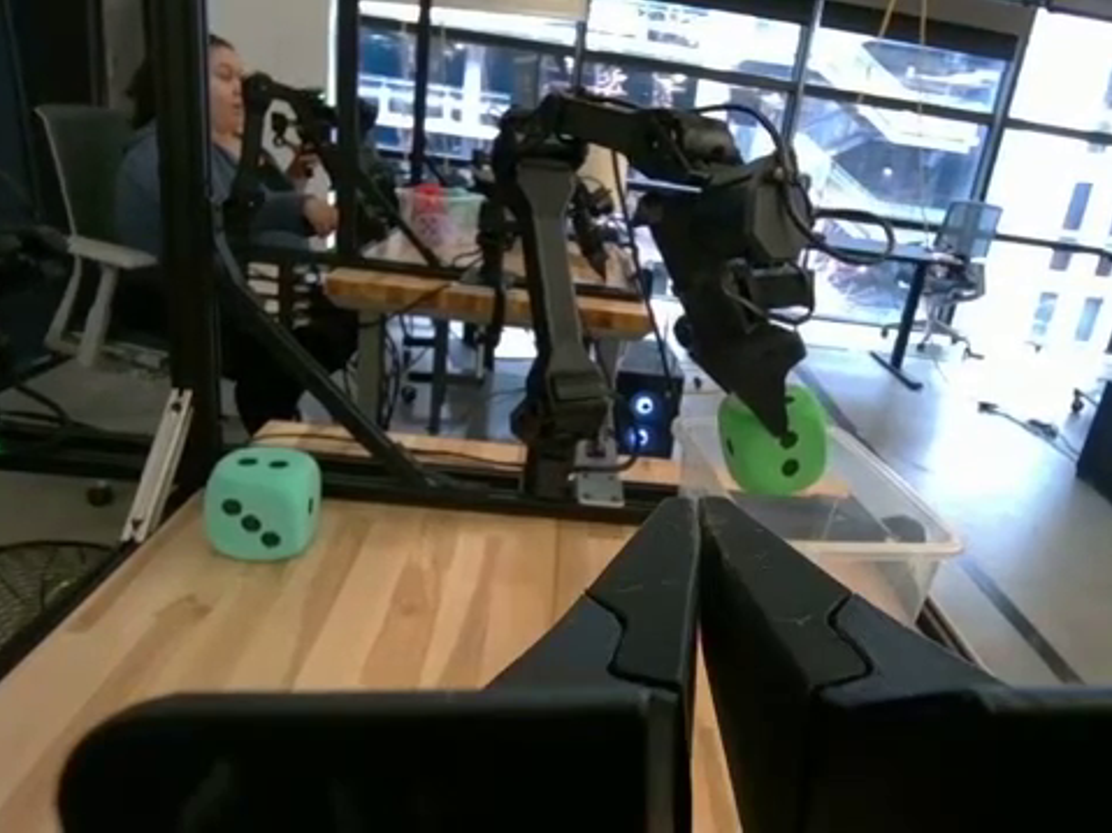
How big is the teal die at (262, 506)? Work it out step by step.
Real span ≈ 10.0 cm
Edge pixels: (262, 448), (262, 560)
Span in pixels = 560 - 448 = 112 px
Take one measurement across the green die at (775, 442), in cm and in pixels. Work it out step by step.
Real span ≈ 9.4 cm
Edge pixels: (725, 452), (828, 433)
Span in pixels = √((828 - 725)² + (452 - 433)²) = 105 px
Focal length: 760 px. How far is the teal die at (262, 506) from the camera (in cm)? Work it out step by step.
Depth = focal length × real span / span in pixels = 760 × 10.0 / 112 = 67.9 cm
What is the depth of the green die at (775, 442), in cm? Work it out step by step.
Depth = focal length × real span / span in pixels = 760 × 9.4 / 105 = 68.0 cm
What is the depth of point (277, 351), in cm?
73.6
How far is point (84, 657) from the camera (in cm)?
53.3
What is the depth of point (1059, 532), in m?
2.857
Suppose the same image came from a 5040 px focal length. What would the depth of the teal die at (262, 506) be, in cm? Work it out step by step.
Depth = focal length × real span / span in pixels = 5040 × 10.0 / 112 = 450.0 cm
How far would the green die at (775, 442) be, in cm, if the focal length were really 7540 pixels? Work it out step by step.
Depth = focal length × real span / span in pixels = 7540 × 9.4 / 105 = 675.0 cm
